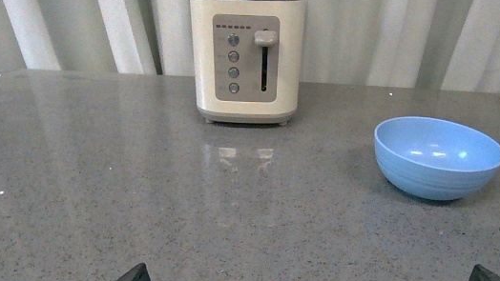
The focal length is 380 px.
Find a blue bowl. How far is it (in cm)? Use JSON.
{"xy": [440, 155], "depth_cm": 45.4}
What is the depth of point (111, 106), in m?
0.627
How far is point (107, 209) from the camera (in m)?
0.374
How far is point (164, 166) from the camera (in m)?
0.454
